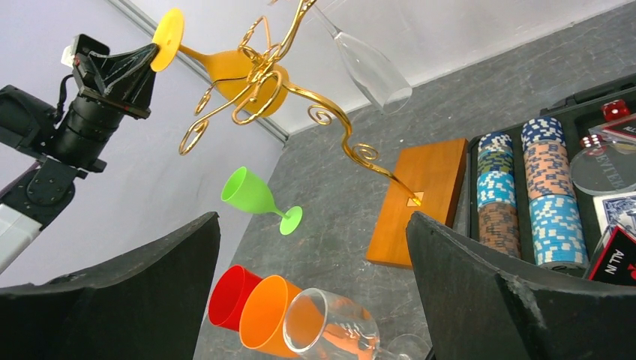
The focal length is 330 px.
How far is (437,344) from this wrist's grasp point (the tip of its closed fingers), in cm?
7.0

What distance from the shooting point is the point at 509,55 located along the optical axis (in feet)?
1.81

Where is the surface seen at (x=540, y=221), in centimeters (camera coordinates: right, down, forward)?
(21.5, 3.9, 30.8)

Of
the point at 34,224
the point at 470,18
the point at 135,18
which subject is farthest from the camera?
the point at 135,18

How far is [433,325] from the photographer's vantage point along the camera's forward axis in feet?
0.38

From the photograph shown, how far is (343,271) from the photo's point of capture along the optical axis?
550mm

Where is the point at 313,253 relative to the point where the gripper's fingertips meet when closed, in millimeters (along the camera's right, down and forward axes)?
(-5, 124, 484)

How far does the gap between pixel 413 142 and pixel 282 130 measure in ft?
1.87

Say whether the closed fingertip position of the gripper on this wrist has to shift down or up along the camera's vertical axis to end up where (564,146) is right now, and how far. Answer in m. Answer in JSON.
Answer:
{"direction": "up", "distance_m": 0.054}

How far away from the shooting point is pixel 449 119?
22.38 inches

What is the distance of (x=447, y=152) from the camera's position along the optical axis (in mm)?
502

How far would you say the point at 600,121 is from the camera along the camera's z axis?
13.29 inches

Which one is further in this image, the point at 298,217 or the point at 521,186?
the point at 298,217

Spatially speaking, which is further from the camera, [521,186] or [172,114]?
[172,114]

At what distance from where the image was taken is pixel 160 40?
38.1 cm

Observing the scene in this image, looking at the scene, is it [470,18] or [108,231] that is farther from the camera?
[108,231]

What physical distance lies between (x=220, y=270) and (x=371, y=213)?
1.698ft

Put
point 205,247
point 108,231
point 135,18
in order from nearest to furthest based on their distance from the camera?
point 205,247 → point 108,231 → point 135,18

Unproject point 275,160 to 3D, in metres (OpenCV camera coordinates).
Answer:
(-0.137, -0.068, 1.092)

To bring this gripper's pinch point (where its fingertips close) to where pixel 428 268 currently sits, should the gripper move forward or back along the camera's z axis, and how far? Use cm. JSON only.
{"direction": "back", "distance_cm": 2.9}

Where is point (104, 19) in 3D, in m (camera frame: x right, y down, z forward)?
(-0.525, -0.402, 0.796)

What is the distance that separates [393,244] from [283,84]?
0.911ft

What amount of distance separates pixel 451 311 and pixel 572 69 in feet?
1.68

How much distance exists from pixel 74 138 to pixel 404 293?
1.589 feet

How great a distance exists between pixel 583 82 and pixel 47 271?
1.01 meters

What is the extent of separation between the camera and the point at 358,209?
0.61 m

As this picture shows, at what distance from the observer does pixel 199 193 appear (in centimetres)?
91.0
